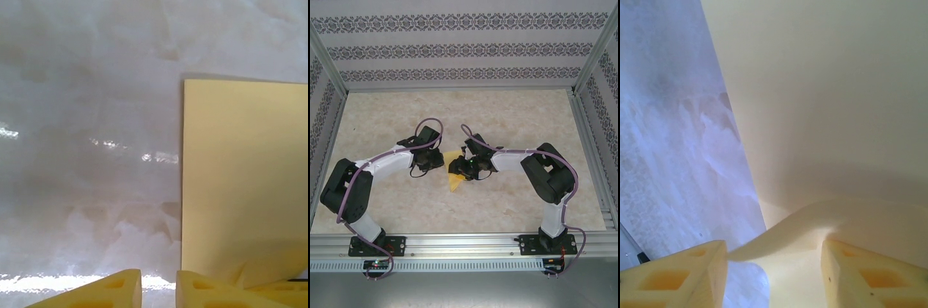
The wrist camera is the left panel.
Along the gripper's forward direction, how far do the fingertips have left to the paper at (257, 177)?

6.9 cm or so.

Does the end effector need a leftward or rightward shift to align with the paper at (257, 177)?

Pretty sure it's right.

